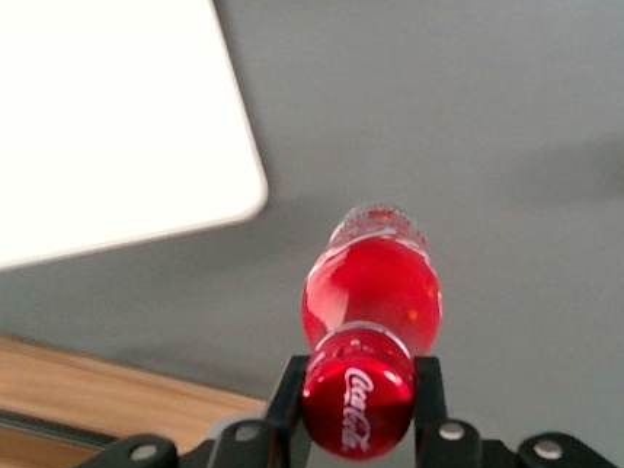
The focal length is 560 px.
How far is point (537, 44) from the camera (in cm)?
47.2
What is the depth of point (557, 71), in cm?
48.1
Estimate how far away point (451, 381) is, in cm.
58.7
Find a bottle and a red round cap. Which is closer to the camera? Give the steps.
Bottle: pixel (373, 298), depth ≈ 17.3 cm
Red round cap: pixel (357, 400), depth ≈ 12.8 cm
Depths: 12.8 < 17.3
Closer: red round cap
